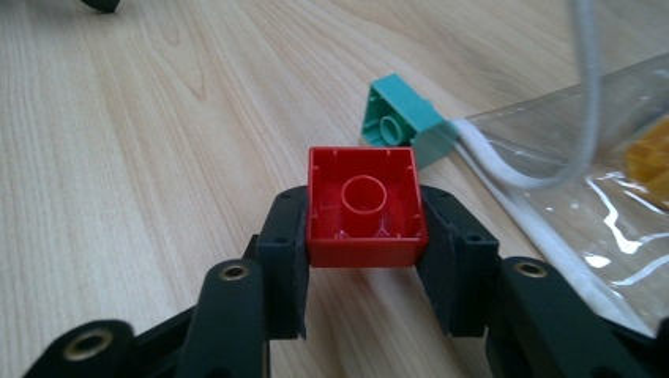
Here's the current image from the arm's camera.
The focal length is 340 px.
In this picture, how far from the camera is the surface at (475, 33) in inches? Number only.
8.6
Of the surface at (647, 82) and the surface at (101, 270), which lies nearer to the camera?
surface at (101, 270)
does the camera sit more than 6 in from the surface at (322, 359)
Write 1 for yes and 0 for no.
0
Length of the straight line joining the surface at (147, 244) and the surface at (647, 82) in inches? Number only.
10.7
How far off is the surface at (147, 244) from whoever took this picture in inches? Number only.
5.1
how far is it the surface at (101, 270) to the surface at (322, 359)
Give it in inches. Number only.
3.3
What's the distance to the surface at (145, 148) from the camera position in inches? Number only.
6.0
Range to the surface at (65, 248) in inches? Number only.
5.0
